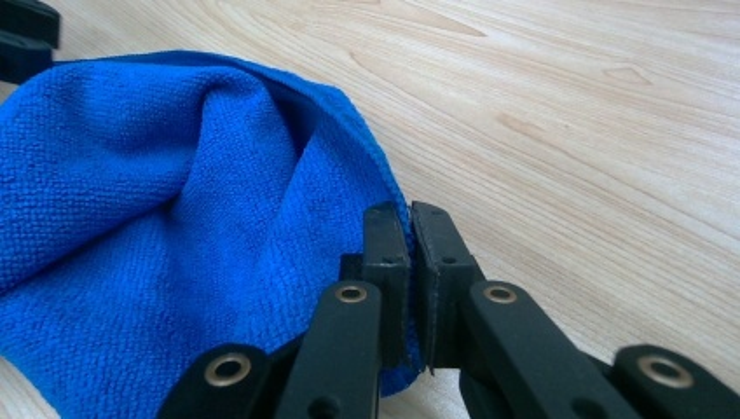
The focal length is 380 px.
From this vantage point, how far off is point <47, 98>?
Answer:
10.3cm.
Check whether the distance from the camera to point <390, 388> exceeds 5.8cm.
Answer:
Yes.
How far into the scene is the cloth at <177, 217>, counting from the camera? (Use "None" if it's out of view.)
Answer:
13.7cm.
